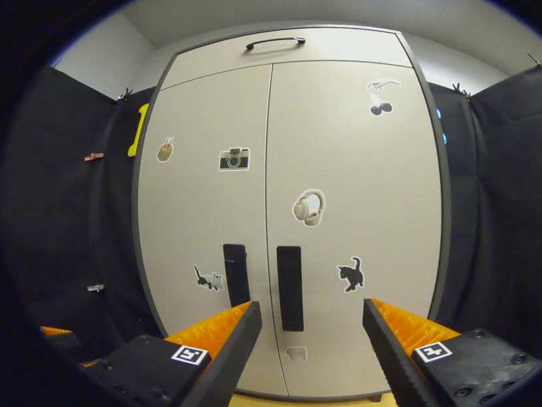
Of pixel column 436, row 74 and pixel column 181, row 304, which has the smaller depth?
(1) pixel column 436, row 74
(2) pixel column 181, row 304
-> 2
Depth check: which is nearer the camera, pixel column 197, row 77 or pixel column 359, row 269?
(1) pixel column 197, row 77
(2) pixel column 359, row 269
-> 2
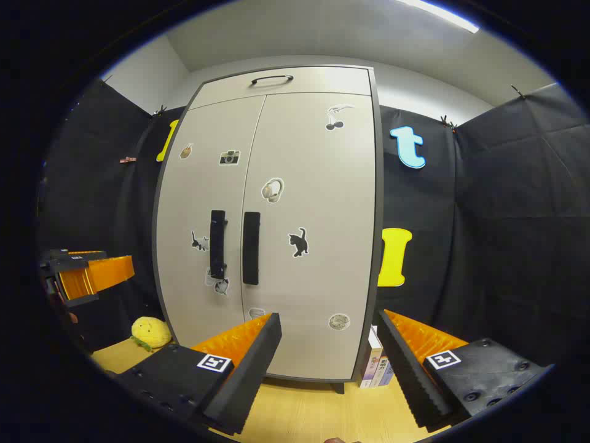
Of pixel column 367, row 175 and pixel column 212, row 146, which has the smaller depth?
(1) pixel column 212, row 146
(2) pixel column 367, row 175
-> 2
